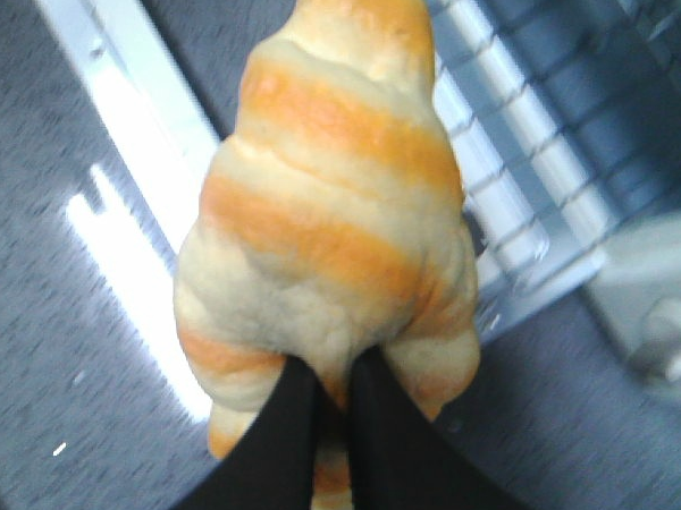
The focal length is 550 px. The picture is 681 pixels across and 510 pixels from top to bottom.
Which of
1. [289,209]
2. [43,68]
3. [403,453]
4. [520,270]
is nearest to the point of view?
[403,453]

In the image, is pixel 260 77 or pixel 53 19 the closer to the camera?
pixel 260 77

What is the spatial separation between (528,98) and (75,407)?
26.5 cm

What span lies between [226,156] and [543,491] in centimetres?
25.4

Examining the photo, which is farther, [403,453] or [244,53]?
[244,53]

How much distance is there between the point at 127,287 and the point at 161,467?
3.47 inches

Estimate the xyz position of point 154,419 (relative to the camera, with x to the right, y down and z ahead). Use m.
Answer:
(-0.090, 0.080, 0.272)

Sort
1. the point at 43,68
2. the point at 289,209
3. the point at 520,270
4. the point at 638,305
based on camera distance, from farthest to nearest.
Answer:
the point at 43,68 → the point at 520,270 → the point at 638,305 → the point at 289,209

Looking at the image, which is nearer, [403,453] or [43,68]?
[403,453]

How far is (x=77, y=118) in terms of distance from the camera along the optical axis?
28.4 cm

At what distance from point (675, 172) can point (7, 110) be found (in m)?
0.338

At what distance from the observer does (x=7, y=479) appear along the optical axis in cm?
26.4

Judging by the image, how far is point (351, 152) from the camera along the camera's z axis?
0.372 ft

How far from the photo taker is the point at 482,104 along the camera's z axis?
26.5cm

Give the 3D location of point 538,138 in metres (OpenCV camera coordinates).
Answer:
(0.095, -0.056, 0.267)

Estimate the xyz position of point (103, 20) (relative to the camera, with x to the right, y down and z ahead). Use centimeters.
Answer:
(-11.3, -11.2, 26.5)

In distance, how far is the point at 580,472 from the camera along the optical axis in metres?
0.292

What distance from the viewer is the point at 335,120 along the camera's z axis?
0.369 ft

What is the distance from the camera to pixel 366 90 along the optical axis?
116mm

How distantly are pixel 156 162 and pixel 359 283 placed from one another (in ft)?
0.601

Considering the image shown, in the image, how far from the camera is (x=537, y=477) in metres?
0.289

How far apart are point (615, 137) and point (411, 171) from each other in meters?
0.207

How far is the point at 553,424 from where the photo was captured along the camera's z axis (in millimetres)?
293
